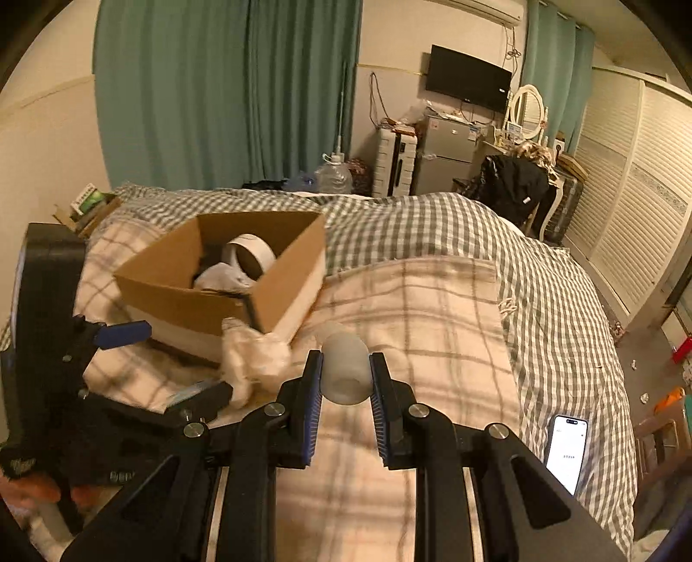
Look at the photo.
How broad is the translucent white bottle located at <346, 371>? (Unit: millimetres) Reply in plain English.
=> The translucent white bottle located at <346, 371> is roughly 20 mm across.
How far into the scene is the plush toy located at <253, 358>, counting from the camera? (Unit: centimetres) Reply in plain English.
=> The camera sees the plush toy located at <253, 358> at a depth of 17.8 cm.
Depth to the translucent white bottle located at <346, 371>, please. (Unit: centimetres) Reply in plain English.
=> Looking through the camera, the translucent white bottle located at <346, 371> is about 10.1 cm away.
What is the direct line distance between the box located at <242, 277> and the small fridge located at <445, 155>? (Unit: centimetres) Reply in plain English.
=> A string stretched from the box located at <242, 277> to the small fridge located at <445, 155> would measure 188.3 cm.
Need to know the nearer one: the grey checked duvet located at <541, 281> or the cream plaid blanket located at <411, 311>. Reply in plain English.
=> Comparing the grey checked duvet located at <541, 281> with the cream plaid blanket located at <411, 311>, the nearer to the camera is the cream plaid blanket.
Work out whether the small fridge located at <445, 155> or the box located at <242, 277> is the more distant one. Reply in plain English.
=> Between the small fridge located at <445, 155> and the box located at <242, 277>, the greater distance from the camera belongs to the small fridge.
